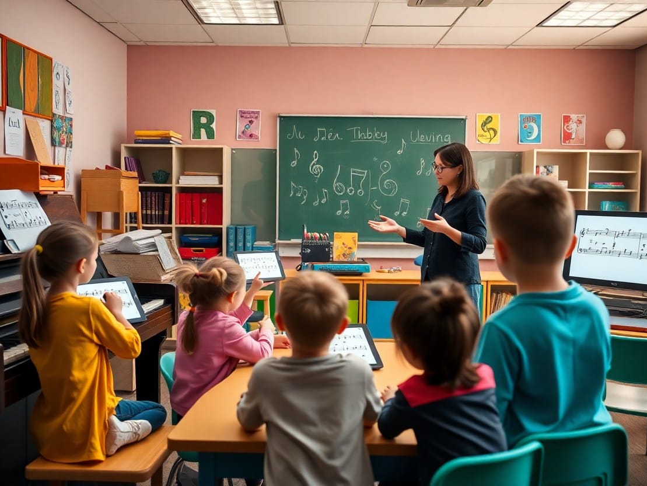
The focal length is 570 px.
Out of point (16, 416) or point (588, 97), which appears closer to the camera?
point (16, 416)

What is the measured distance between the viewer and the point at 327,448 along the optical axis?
1207 millimetres

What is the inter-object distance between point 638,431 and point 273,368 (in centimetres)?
290

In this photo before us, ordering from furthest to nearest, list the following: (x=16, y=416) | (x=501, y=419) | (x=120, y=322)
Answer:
(x=16, y=416), (x=120, y=322), (x=501, y=419)

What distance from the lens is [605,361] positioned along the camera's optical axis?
123cm

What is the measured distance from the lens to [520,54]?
521 centimetres

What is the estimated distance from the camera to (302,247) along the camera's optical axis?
12.9 ft

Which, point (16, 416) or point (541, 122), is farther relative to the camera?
point (541, 122)

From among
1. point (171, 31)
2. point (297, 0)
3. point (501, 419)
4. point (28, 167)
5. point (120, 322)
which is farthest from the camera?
point (171, 31)

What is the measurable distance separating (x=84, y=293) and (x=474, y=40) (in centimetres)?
409

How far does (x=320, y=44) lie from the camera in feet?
16.9

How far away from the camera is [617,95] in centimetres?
522

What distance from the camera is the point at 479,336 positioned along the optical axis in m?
1.20

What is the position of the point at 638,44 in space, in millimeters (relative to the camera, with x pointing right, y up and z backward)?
(2770, 1742, -5046)

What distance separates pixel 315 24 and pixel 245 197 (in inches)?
65.4

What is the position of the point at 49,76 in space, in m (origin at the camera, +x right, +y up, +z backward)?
(-1.86, 1.13, -3.86)

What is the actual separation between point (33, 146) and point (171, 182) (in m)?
1.53

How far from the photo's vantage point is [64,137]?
4.09 m

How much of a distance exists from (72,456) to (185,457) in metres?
0.36

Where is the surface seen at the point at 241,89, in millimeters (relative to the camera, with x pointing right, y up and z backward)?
(-748, 1407, -5211)

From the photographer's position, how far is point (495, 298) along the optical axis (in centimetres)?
446

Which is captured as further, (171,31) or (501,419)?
(171,31)

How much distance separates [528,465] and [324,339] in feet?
1.57
